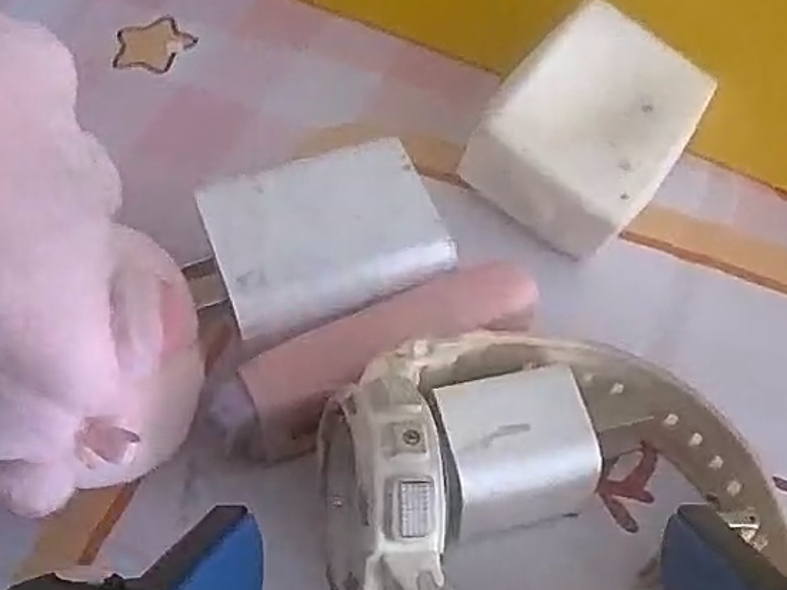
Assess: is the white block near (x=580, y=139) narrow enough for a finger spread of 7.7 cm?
yes
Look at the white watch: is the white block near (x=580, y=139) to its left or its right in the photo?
right
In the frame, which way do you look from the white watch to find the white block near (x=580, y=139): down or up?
up
